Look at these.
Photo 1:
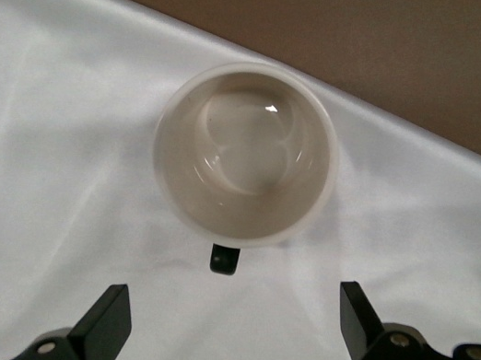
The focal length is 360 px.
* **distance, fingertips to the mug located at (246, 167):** 11.2 cm.
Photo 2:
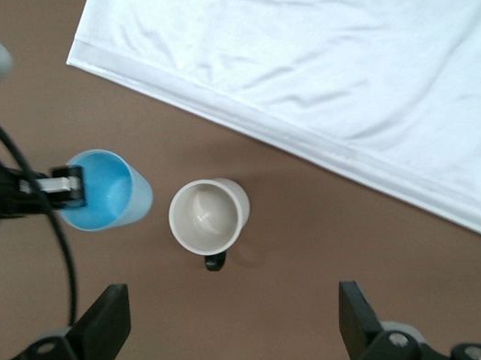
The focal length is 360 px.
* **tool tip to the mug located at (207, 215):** 33.3 cm.
